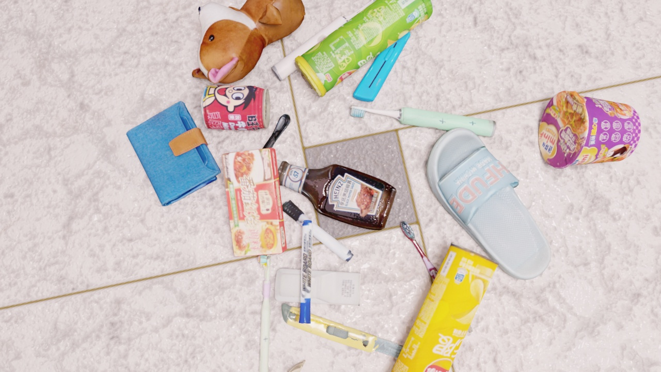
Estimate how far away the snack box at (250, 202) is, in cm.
69.0
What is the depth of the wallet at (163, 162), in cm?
72.2
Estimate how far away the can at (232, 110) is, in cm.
71.6
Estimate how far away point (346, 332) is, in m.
0.68
